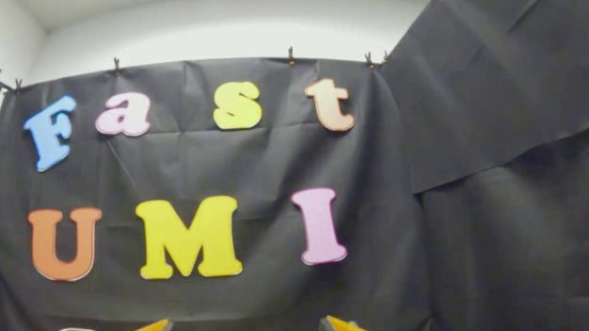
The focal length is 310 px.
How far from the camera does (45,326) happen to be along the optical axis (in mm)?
643

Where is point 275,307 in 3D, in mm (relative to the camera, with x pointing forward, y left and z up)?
(922, 51, -542)

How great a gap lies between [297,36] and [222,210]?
5.449 ft

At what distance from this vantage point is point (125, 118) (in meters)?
1.141

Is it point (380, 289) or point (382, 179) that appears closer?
point (380, 289)

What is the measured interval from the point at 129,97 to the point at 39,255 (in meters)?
0.855

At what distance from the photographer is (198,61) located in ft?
4.461

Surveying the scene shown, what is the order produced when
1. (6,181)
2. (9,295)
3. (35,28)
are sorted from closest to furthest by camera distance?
(9,295) < (6,181) < (35,28)

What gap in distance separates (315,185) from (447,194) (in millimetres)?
500

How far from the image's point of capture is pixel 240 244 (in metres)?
1.010

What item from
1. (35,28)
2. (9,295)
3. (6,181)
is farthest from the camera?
(35,28)

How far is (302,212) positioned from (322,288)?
0.317 m

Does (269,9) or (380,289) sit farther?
(269,9)

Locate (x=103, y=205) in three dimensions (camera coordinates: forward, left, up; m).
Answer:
(0.958, 0.706, -0.152)

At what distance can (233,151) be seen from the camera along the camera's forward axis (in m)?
1.157

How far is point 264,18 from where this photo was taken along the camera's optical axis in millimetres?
2119

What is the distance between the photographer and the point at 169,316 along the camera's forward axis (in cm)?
83.9

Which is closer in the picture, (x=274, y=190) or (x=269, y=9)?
(x=274, y=190)

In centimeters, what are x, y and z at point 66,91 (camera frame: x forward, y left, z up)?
(108.0, 102.0, 43.9)

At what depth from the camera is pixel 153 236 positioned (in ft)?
3.129

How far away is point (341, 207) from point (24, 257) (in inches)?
47.85

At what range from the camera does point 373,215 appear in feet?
3.721

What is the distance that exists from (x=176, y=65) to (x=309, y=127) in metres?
0.728
